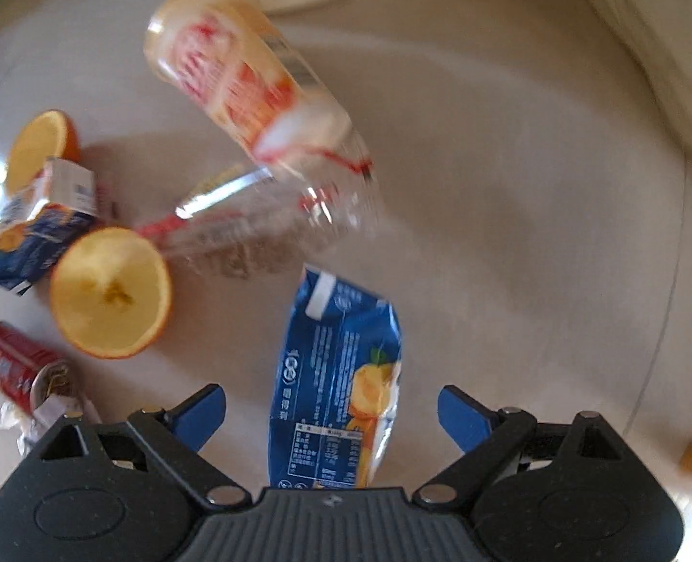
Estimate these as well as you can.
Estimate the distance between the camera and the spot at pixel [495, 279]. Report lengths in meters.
About 0.205 metres.

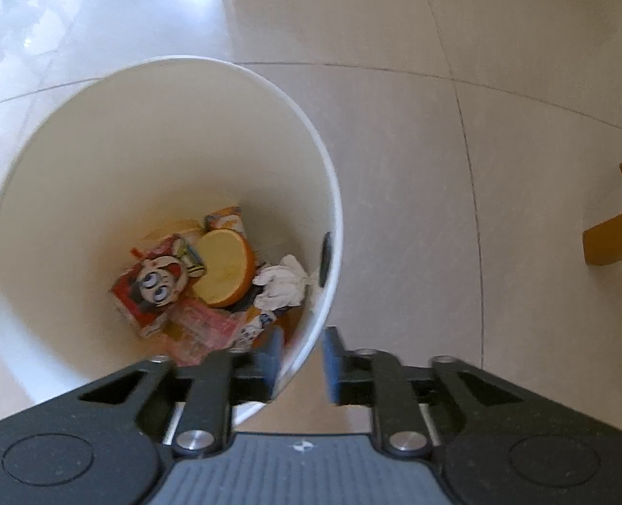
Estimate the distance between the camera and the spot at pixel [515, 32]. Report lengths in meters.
About 0.527 metres.

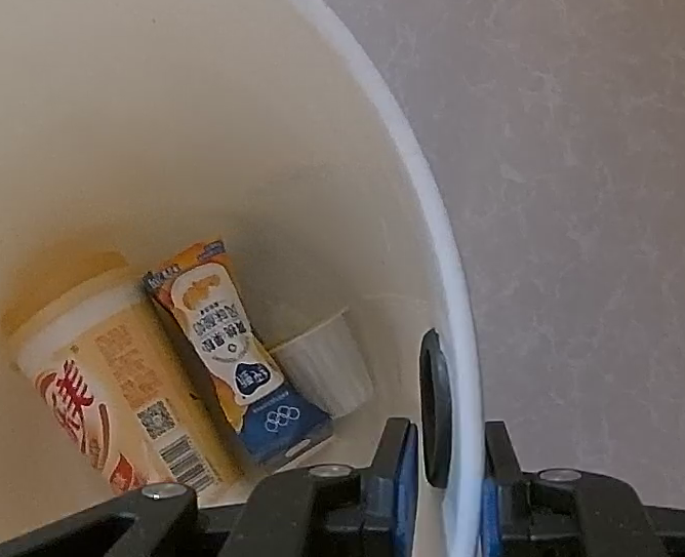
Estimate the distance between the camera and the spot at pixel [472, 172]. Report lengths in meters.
About 0.386 metres.

